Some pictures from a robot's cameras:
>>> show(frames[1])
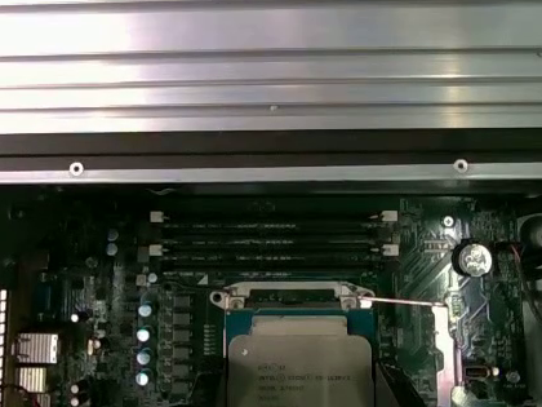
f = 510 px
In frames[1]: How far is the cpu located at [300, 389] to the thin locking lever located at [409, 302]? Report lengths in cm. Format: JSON {"estimate_cm": 19.1}
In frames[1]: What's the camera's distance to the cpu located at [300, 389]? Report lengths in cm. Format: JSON {"estimate_cm": 14.7}
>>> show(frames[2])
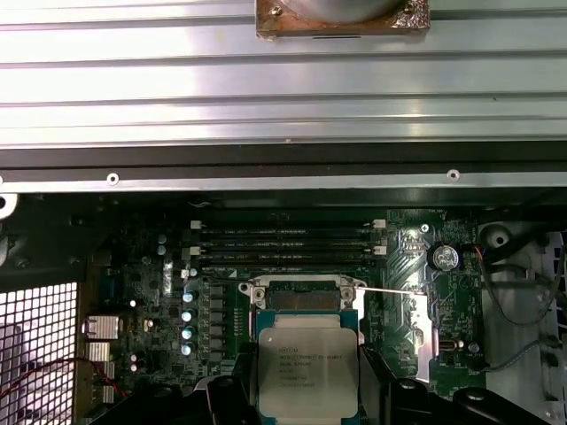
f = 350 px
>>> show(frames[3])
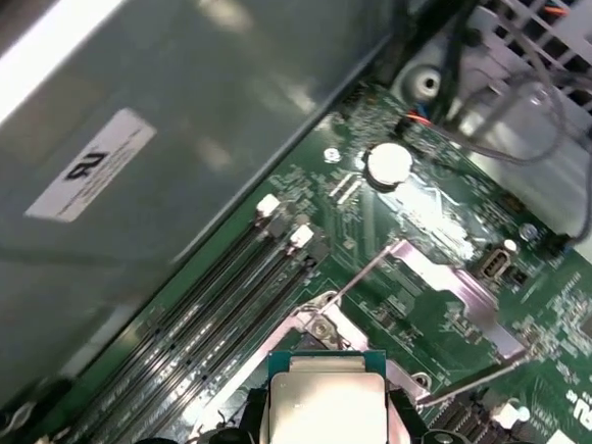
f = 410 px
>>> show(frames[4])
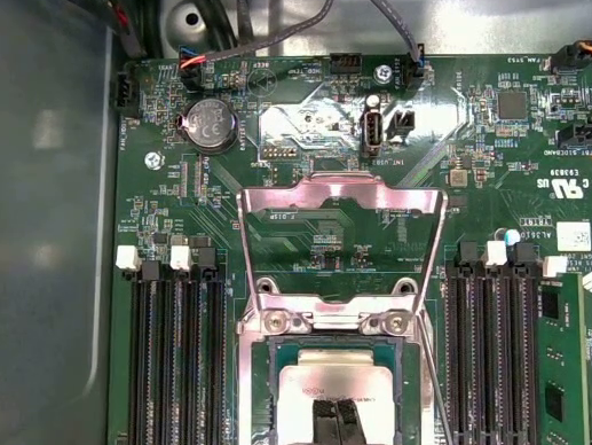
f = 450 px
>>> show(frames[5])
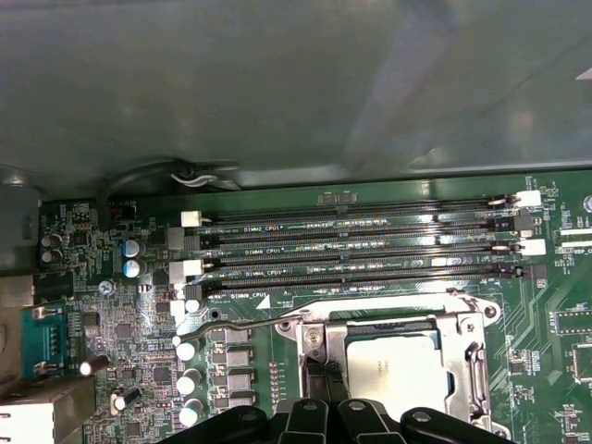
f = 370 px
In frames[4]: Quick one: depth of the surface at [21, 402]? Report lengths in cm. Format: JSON {"estimate_cm": 13.4}
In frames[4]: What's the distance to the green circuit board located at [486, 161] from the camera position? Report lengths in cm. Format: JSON {"estimate_cm": 18.0}
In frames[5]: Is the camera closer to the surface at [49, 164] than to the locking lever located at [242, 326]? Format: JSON {"estimate": true}
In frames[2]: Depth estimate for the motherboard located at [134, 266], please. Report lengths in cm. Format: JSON {"estimate_cm": 28.9}
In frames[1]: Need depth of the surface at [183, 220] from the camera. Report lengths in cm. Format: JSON {"estimate_cm": 32.8}
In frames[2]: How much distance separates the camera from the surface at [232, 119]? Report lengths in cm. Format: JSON {"estimate_cm": 31.8}
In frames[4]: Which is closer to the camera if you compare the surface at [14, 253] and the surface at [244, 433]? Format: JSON {"estimate": "surface at [14, 253]"}
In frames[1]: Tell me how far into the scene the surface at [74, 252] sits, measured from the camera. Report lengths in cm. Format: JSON {"estimate_cm": 33.0}
